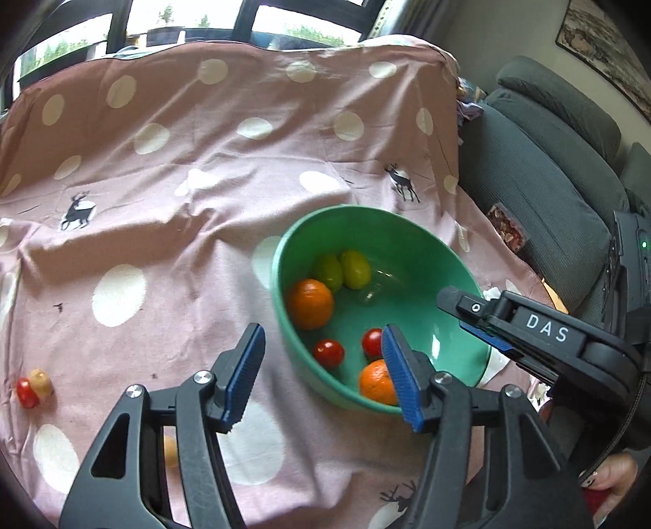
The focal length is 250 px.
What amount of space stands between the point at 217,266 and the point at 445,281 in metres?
0.236

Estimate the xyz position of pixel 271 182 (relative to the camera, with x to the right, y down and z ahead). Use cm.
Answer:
(-8.4, -12.6, 35.7)

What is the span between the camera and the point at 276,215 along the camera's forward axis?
11.19 inches

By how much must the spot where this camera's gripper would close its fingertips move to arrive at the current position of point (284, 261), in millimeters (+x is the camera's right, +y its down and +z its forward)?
(-32, -39, 61)

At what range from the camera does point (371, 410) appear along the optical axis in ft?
0.411

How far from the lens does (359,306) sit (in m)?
0.265

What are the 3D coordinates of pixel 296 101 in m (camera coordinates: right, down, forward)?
(-0.063, -0.347, 0.443)

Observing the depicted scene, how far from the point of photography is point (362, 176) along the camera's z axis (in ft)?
1.520

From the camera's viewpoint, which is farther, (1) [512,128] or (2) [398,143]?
(1) [512,128]

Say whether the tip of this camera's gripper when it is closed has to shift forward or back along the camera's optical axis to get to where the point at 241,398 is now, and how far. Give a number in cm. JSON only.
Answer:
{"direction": "back", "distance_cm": 5.3}

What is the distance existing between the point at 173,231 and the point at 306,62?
19.08 inches

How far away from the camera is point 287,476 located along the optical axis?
12.0cm

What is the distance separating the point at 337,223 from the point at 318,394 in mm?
163

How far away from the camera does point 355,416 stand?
185mm

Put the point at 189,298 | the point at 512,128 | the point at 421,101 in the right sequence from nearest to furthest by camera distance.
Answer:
the point at 189,298 → the point at 421,101 → the point at 512,128

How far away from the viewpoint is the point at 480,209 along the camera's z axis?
0.543 meters

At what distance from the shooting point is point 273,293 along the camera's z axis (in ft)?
0.521

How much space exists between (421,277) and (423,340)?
2.86 inches

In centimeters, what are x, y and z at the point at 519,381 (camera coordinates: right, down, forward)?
(29.6, 17.7, 26.7)

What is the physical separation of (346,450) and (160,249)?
0.262m

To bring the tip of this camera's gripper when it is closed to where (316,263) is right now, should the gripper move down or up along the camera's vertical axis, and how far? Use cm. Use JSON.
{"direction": "up", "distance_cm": 3.7}

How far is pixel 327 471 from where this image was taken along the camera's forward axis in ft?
0.458

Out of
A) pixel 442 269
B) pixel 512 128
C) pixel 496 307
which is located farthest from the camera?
pixel 512 128

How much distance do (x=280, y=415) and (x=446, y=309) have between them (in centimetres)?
13.5

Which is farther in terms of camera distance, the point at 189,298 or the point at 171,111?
the point at 171,111

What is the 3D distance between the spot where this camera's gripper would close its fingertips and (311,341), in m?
0.096

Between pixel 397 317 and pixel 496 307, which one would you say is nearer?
pixel 496 307
